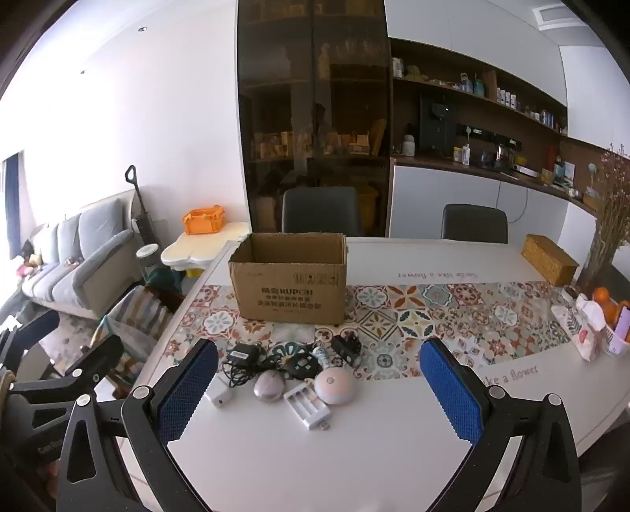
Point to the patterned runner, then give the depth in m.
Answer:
(434, 314), 0.529 m

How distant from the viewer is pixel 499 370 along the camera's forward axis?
36.6 cm

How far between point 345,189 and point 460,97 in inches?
45.62

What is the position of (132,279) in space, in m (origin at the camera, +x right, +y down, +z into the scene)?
(-1.671, 0.069, 1.717)

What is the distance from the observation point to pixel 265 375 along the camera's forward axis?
1.250ft

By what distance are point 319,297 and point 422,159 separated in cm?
117.4

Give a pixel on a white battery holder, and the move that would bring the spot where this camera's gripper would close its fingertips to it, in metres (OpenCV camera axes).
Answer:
(306, 405), offset (-0.020, 0.182, 0.224)

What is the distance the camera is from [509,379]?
340 millimetres

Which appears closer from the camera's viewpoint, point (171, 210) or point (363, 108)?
point (363, 108)

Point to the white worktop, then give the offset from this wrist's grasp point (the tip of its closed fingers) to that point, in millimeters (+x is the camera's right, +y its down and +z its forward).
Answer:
(315, 453), offset (-6, 232, 156)

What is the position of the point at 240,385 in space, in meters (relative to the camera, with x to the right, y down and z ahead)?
(-0.133, 0.194, 0.367)

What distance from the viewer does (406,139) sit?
1.268 meters

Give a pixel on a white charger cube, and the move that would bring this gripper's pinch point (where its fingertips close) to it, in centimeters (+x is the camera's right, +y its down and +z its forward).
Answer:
[217,394], offset (-16.9, 16.7, 21.2)

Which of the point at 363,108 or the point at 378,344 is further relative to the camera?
the point at 363,108

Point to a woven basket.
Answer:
(549, 258)

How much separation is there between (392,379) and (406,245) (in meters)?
0.560

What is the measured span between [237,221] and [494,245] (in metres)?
1.718

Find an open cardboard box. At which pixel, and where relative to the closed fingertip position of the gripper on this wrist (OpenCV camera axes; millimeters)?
(290, 282), offset (-55, -14, 332)

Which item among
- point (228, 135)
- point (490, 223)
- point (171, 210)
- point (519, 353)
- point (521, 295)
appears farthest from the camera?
point (171, 210)

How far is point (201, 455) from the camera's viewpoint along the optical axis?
0.265 m

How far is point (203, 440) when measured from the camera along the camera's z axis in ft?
0.946

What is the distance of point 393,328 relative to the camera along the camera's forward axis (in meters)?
0.501

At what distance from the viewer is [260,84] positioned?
1034 mm
